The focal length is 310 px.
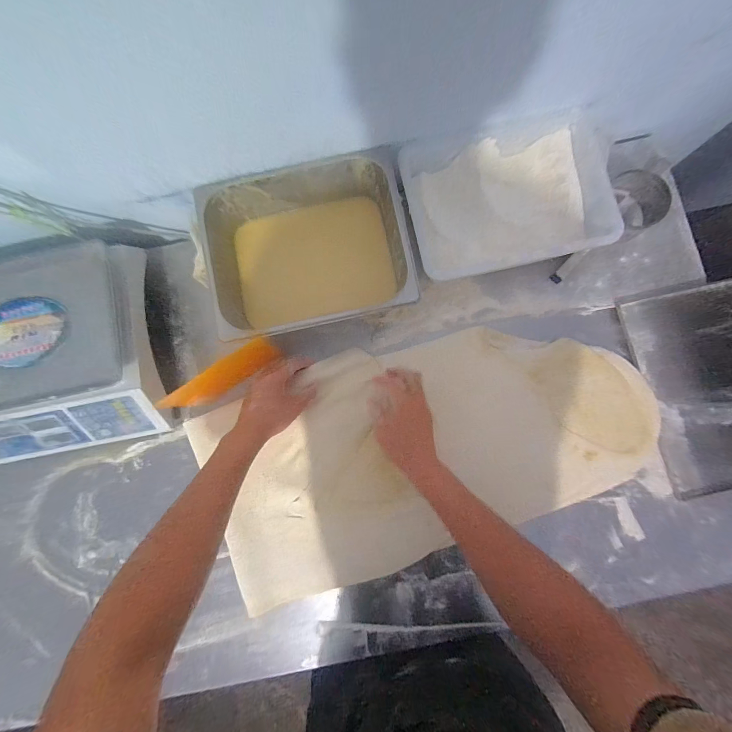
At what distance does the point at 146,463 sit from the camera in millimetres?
572

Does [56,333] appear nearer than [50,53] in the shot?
No

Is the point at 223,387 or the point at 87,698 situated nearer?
the point at 87,698

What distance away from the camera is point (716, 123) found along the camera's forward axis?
692mm

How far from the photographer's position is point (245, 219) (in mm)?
568

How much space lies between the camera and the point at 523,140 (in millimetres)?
551

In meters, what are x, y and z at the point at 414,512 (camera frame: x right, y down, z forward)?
(0.083, 0.249, 0.531)

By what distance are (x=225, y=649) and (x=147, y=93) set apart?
2.814 feet

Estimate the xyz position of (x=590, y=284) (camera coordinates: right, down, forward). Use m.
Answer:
(0.412, -0.150, 0.574)

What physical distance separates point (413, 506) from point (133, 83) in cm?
73.8

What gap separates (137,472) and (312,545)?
348 mm

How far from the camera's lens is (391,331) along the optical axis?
1.870 feet

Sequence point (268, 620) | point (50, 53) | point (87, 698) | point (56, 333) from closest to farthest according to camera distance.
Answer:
point (87, 698), point (50, 53), point (56, 333), point (268, 620)

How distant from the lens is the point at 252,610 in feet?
1.703

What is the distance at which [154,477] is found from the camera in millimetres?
572

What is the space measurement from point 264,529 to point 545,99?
2.856 ft

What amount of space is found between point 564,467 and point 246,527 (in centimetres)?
55.1

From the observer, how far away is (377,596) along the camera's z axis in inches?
20.90

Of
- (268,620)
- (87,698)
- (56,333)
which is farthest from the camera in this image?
(268,620)

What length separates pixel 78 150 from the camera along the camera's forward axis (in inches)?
17.37

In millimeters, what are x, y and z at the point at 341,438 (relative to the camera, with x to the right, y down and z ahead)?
(-42, 126, 537)

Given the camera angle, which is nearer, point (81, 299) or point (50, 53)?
point (50, 53)

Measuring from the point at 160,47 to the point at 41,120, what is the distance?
0.596 feet
